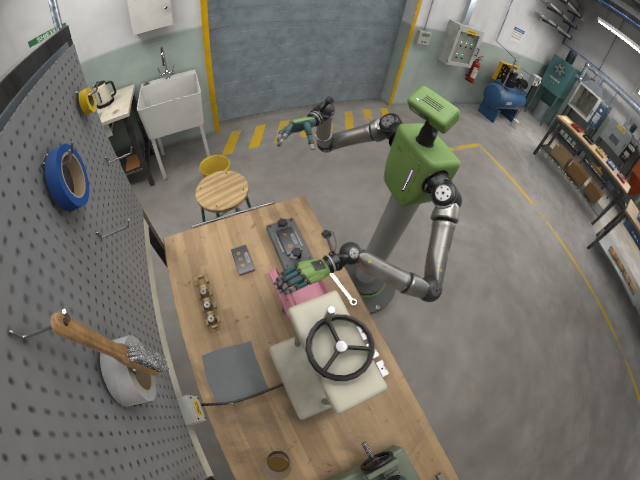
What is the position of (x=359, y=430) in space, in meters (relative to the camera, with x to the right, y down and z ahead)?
(0.139, 0.671, 0.827)

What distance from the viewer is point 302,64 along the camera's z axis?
289.5 cm

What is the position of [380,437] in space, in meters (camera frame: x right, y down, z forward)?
(0.216, 0.704, 0.815)

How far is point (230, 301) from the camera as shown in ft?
3.428

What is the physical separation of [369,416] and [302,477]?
327 mm

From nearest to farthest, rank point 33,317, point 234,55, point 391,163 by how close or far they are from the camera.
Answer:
point 33,317 < point 391,163 < point 234,55

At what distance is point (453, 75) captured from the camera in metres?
3.639

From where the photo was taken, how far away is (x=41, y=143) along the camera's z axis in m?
0.267

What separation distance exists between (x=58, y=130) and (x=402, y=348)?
2123mm

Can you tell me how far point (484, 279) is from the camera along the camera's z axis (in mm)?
2269

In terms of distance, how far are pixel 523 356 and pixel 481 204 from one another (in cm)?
171.2

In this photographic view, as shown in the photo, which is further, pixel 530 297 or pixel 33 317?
pixel 530 297

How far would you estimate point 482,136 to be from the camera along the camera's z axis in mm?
3719

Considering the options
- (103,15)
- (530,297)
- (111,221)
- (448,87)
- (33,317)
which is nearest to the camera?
(33,317)

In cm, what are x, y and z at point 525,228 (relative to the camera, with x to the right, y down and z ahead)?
(244.0, -13.7, 271.9)

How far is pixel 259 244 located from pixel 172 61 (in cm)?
221.6

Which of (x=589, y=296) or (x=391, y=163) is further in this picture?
(x=589, y=296)

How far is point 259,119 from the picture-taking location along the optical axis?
10.440 ft

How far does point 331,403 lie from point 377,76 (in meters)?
4.038

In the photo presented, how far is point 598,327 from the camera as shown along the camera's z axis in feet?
6.756

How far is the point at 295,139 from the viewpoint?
3014 millimetres

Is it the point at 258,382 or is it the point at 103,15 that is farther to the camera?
the point at 103,15

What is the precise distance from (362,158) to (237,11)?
2.083 m
